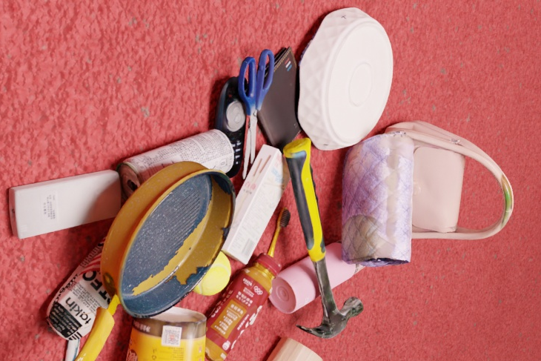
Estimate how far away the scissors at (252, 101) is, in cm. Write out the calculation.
Edge pixels: (270, 50), (242, 178)
Physical span across the line of sight ≈ 17.2 cm
Span in pixels = √((270 − 242)² + (178 − 50)²) = 131 px
Focal length ≈ 680 px
Distance from the camera = focal length × physical span ÷ span in pixels = 680 × 17.2 ÷ 131 = 89.3 cm
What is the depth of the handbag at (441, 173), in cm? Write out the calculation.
Edge pixels: (385, 129), (506, 224)
Physical span across the line of sight ≈ 25.0 cm
Span in pixels = √((506 − 385)² + (224 − 129)²) = 154 px
Distance from the camera = focal length × physical span ÷ span in pixels = 680 × 25.0 ÷ 154 = 110.4 cm
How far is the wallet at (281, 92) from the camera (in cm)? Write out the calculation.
Edge pixels: (278, 51), (283, 148)
Physical span across the line of sight ≈ 13.5 cm
Span in pixels = √((283 − 278)² + (148 − 51)²) = 97 px
Distance from the camera = focal length × physical span ÷ span in pixels = 680 × 13.5 ÷ 97 = 94.6 cm
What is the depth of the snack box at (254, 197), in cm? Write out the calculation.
Edge pixels: (280, 150), (228, 255)
Physical span across the line of sight ≈ 16.5 cm
Span in pixels = √((280 − 228)² + (255 − 150)²) = 117 px
Distance from the camera = focal length × physical span ÷ span in pixels = 680 × 16.5 ÷ 117 = 95.9 cm
